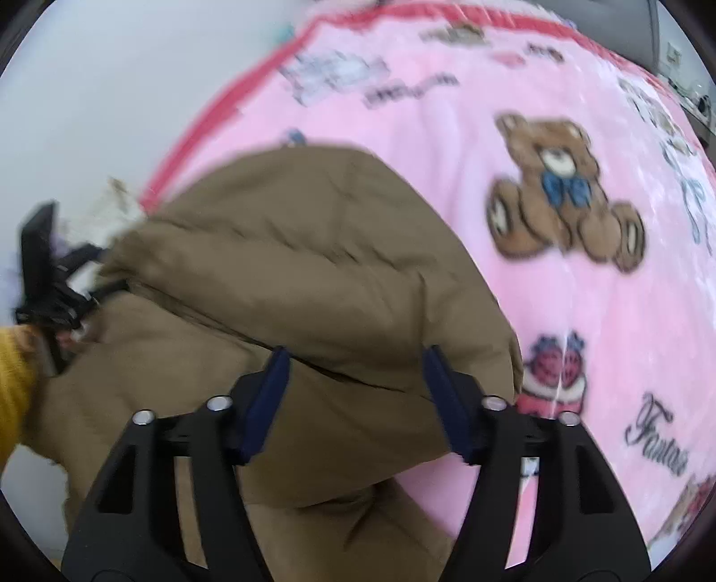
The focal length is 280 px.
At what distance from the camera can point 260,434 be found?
0.239 feet

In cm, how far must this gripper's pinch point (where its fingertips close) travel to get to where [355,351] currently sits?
1.7

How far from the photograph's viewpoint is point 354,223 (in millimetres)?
179

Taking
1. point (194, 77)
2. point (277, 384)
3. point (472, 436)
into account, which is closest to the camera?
point (472, 436)

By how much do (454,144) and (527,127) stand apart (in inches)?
4.07

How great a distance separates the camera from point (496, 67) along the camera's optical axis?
31.6 centimetres

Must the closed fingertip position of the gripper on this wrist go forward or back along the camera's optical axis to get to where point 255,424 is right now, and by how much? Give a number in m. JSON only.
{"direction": "back", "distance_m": 0.058}

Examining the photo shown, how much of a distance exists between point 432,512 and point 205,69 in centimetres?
116.4

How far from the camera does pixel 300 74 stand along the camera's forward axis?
1.574ft

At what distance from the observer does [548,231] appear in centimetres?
19.0

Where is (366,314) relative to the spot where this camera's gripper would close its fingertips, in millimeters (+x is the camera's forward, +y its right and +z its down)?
(14, 4, -20)

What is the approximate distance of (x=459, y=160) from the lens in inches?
9.76

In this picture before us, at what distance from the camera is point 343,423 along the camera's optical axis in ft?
0.44

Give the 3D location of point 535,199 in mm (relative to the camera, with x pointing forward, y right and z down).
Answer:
(204, 161, -76)

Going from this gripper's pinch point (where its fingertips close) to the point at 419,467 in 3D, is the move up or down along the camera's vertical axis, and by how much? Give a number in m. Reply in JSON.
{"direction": "down", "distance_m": 0.091}

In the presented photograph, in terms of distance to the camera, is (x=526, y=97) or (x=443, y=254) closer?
(x=443, y=254)

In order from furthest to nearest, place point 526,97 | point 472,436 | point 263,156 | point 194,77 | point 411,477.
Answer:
point 194,77 → point 526,97 → point 263,156 → point 411,477 → point 472,436

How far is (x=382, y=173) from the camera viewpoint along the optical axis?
0.20 metres

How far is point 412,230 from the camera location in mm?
177

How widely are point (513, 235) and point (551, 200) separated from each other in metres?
0.06

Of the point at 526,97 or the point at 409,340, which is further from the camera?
the point at 526,97

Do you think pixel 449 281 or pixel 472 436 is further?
pixel 449 281

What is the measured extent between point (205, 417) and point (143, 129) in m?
0.92

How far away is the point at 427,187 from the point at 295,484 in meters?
0.26

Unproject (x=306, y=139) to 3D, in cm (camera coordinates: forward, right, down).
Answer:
(34.0, -7.0, -20.0)

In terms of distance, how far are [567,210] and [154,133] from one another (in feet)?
3.26

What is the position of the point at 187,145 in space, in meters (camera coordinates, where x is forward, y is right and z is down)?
(0.485, -0.389, -0.315)
